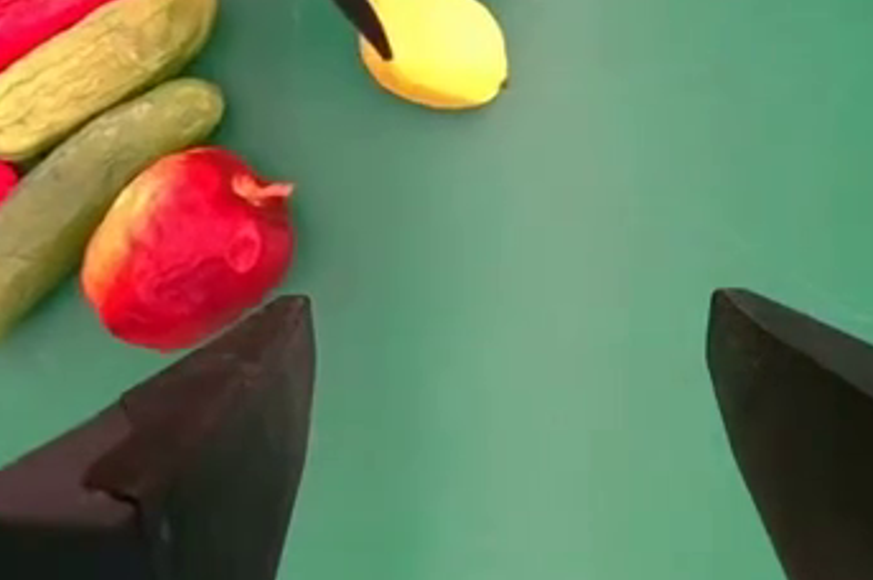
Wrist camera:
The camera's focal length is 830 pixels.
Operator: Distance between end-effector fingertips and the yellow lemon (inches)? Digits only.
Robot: 10.5
